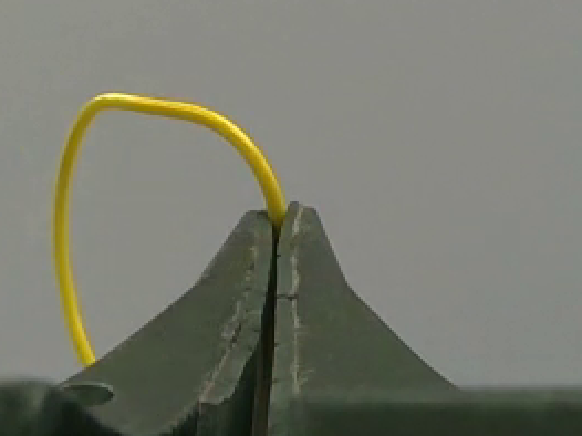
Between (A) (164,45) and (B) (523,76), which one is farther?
(A) (164,45)

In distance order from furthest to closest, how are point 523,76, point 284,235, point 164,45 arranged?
point 164,45
point 523,76
point 284,235

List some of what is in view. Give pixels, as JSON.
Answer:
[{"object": "yellow strand", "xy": [111, 102]}]

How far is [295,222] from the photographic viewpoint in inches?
5.32

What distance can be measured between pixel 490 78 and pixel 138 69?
206mm

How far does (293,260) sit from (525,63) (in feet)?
1.31

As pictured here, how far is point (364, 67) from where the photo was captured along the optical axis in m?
0.50

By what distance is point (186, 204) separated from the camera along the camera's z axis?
506 mm

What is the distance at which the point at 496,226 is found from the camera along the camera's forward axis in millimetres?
493

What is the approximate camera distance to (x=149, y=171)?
1.670 feet

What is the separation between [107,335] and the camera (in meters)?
0.52

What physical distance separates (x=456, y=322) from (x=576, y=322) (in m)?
0.07

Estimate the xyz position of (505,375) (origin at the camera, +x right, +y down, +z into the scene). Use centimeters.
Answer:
(11.9, 8.6, 49.4)

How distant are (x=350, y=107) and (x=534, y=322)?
0.16 m

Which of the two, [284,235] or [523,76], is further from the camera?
[523,76]

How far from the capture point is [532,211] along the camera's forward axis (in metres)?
0.49

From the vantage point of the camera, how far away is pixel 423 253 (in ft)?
1.64

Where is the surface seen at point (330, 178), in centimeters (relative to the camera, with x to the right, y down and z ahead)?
(2.3, -2.4, 50.5)
